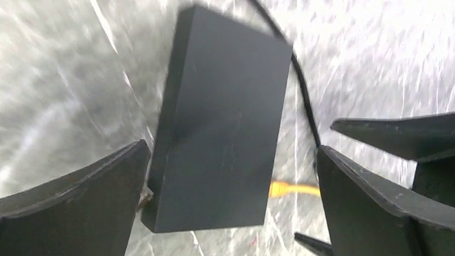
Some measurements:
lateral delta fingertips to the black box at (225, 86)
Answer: Left 0.9 cm.
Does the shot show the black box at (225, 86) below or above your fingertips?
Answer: Above.
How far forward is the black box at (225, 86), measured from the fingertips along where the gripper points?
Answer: 8.4 cm.
